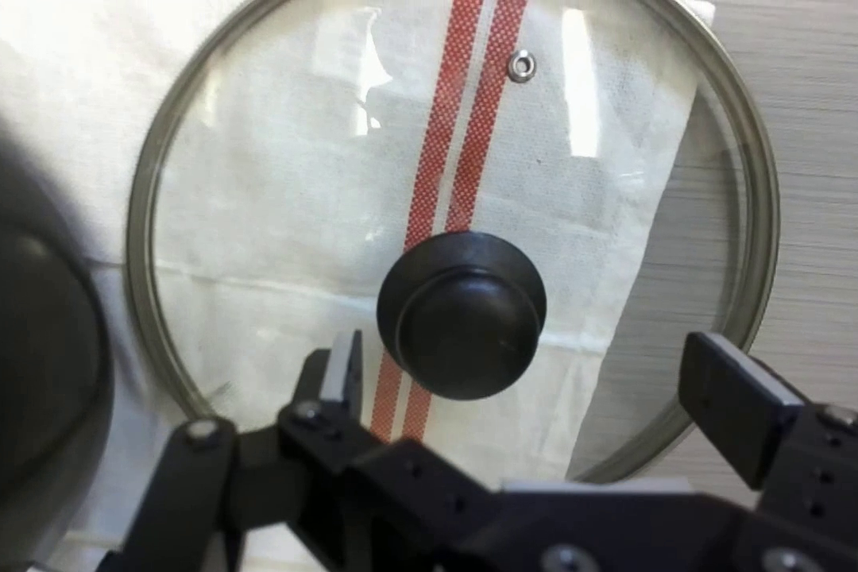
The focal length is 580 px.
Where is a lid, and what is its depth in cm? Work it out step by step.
Location: (374, 124)
Edge pixels: (128, 240), (776, 240)
Size in pixels = 776 - 128 = 648 px
Actual size: about 25.2 cm
Depth = focal length * actual size / size in pixels = 580 * 25.2 / 648 = 22.6 cm
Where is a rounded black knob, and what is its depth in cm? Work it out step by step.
Location: (462, 292)
Edge pixels: (405, 253), (524, 371)
Size in pixels = sqrt((524 - 405)^2 + (371 - 253)^2) = 168 px
Actual size: about 5.6 cm
Depth = focal length * actual size / size in pixels = 580 * 5.6 / 168 = 19.3 cm
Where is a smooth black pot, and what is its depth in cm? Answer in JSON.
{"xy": [4, 336], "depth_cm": 16.4}
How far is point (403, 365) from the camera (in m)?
0.196
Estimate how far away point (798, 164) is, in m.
0.223
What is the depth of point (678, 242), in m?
0.233
